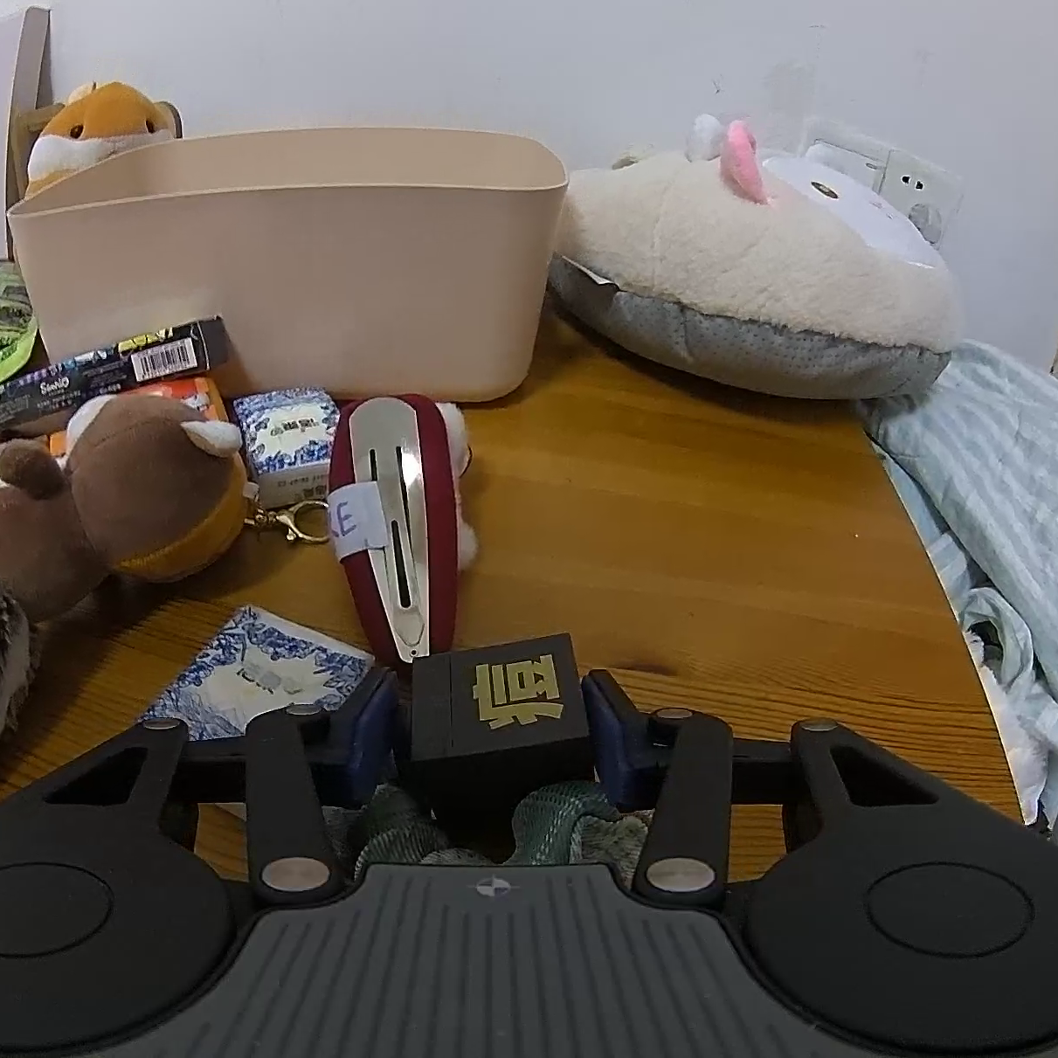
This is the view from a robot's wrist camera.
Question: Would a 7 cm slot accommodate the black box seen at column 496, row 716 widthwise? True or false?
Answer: true

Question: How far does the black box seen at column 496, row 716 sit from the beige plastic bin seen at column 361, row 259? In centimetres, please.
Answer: I'd say 21.3 cm.

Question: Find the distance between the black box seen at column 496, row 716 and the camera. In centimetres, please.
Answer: Close to 12.7 cm.

